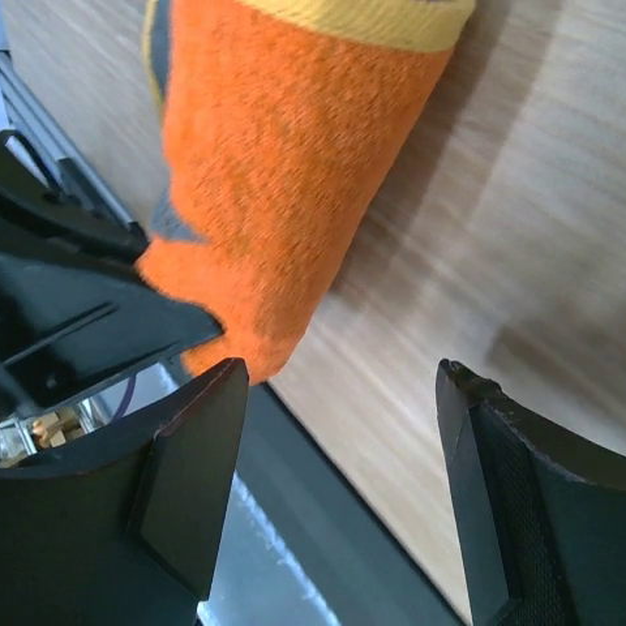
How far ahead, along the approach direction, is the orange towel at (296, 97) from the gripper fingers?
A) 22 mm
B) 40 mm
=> A) 22 mm
